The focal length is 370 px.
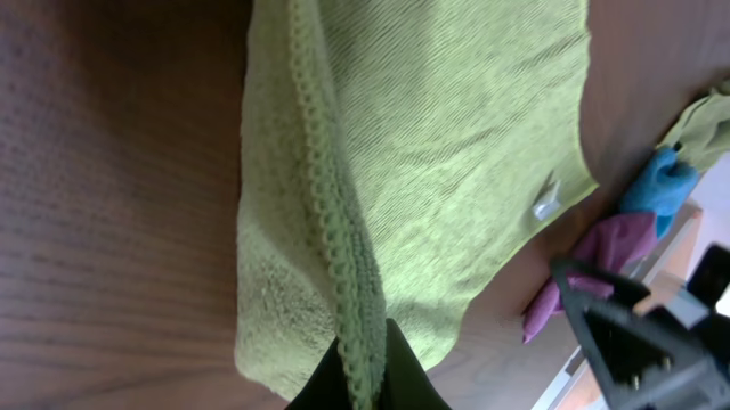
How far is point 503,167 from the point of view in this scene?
263 mm

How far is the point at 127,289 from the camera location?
0.438ft

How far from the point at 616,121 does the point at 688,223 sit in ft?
3.394

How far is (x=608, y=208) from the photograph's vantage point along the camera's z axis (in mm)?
474

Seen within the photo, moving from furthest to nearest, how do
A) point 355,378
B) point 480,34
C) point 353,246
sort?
point 480,34
point 353,246
point 355,378

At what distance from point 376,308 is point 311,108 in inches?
1.88

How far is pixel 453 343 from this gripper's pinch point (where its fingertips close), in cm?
30.5

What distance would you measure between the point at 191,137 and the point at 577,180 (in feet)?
1.122

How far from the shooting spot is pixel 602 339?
26.2 cm

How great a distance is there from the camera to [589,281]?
0.989ft

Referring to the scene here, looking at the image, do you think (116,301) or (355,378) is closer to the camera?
(355,378)

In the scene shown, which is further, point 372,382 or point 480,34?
point 480,34

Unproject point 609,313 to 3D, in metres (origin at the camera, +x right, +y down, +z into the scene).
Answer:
(0.171, 0.076, 0.259)

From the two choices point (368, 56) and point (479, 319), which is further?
point (479, 319)

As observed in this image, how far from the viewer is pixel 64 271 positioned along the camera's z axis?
0.117m

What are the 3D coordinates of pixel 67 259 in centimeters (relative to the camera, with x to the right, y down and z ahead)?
(-9.5, 1.7, 11.6)

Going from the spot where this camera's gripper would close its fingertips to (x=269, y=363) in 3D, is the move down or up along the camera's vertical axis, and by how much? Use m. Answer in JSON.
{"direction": "down", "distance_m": 0.052}

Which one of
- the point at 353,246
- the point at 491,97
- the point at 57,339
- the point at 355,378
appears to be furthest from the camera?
the point at 491,97

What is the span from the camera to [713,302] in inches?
9.84

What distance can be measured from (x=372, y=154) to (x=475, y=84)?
0.075 meters

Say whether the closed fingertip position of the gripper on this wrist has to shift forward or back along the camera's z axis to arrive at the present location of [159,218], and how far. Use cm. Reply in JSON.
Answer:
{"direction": "forward", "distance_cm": 3.3}

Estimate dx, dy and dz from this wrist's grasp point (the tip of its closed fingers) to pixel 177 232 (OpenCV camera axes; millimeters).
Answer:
(-69, -24, 40)

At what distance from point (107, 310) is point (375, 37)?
0.147 metres

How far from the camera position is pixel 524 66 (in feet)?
0.730

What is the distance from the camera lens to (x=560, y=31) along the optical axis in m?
0.224

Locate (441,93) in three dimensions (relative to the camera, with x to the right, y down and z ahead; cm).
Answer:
(3.8, -5.8, 19.2)

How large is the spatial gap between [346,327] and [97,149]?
9.2cm
